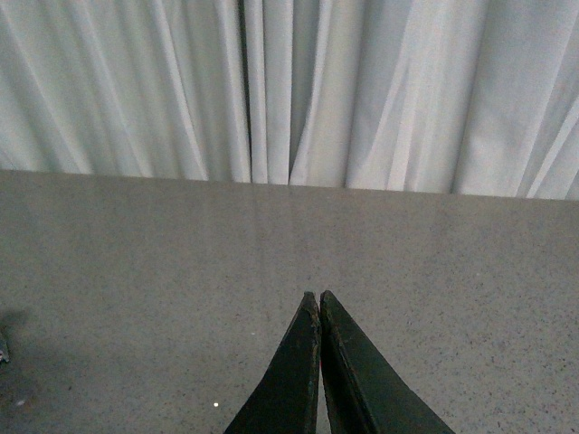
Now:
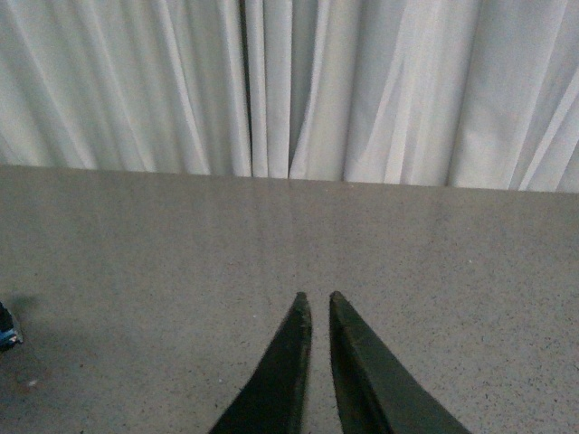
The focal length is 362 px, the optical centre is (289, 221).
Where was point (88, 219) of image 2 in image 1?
[82, 227]
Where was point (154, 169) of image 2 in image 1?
[151, 174]
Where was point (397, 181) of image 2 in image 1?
[401, 188]
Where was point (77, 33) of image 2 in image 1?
[71, 35]
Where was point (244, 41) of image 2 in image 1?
[243, 43]
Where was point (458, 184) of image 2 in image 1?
[464, 192]
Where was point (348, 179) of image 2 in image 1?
[351, 186]
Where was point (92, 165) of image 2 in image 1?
[88, 171]
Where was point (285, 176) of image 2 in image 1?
[285, 183]
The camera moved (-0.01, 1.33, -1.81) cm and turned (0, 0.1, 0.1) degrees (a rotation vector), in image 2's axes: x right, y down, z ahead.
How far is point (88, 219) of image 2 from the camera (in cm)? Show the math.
Match in image 1: (82, 227)
Lens distortion: small
Without the rotation = (82, 227) rotated by (0, -0.1, -0.1) degrees = (81, 227)
Shift in y = 227 - 219 = 8 px, too small to triangulate
Estimated depth ≈ 57.1 cm
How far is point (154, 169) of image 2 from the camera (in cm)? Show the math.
Match in image 1: (151, 174)
Lens distortion: small
Without the rotation = (151, 174) rotated by (0, -0.1, -0.1) degrees = (150, 174)
Shift in y = 174 - 169 = 5 px, too small to triangulate
Estimated depth ≈ 74.6 cm
